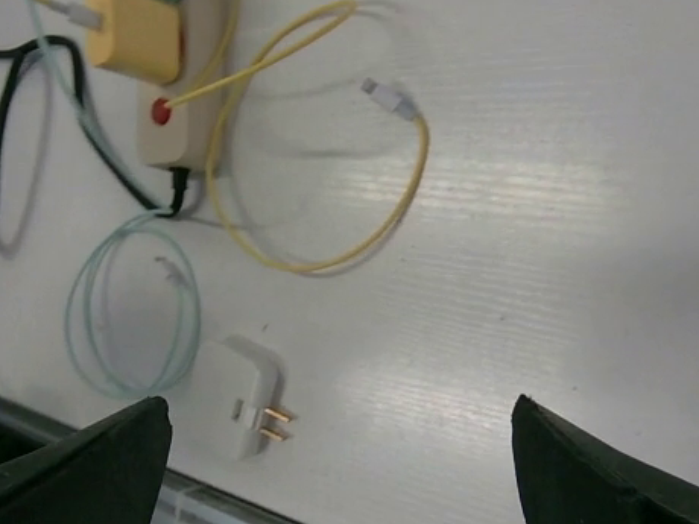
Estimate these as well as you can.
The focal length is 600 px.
Q1. Tearing strips off a print of this image starting at its bottom, which of the cream power strip or the yellow plug is torn away first?
A1. the cream power strip

Q2. With 12 o'clock as straight ahead, which is closer to the direction of the yellow plug for a viewer at the camera looking where it looks: 3 o'clock or 9 o'clock?
A2. 9 o'clock

